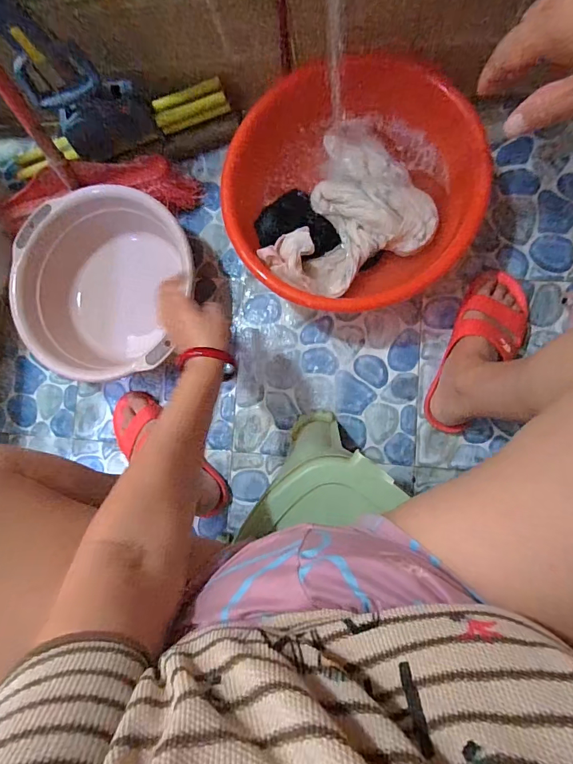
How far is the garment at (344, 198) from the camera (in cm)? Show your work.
Endpoints: (280, 278), (403, 164)
Real span ≈ 25.5 cm
Span in pixels = √((403 - 280)² + (278 - 164)²) = 168 px
Focal length ≈ 410 px
Depth = focal length × real span / span in pixels = 410 × 25.5 / 168 = 62.2 cm
